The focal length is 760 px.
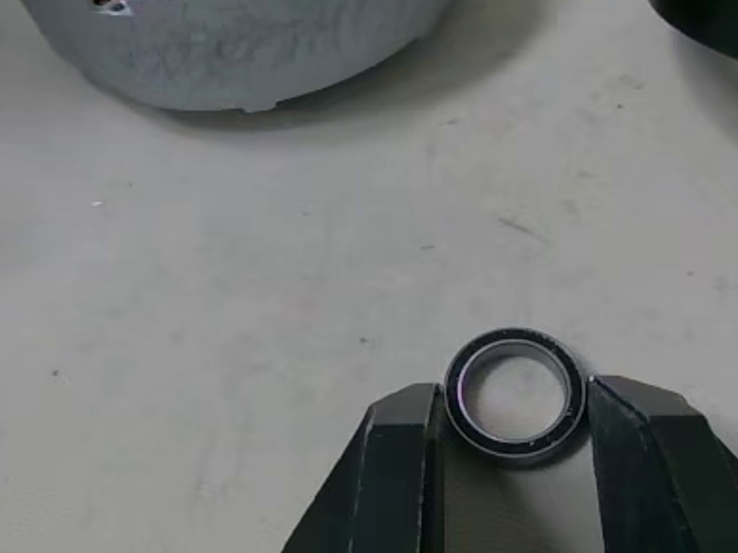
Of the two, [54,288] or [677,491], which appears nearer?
[677,491]

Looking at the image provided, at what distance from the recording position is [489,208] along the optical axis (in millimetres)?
130

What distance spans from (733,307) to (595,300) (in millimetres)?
21

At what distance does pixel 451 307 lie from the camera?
12.1cm

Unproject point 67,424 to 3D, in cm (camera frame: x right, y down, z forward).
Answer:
(-4.7, 2.3, 12.0)

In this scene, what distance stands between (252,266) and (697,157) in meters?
0.08

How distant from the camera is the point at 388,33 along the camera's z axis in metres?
0.14

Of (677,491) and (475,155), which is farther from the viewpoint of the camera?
(475,155)

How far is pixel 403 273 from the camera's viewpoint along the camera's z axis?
126 mm

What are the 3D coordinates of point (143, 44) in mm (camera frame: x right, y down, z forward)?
(-38, -40, 135)

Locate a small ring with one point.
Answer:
(513, 393)

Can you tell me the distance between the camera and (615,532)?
83 millimetres

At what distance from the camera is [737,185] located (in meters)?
0.12

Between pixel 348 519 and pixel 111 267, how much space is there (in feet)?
0.27

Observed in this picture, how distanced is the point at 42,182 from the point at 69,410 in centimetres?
5.2

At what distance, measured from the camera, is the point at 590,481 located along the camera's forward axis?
0.10 metres

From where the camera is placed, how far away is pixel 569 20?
15.2 cm

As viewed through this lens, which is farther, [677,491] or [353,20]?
[353,20]
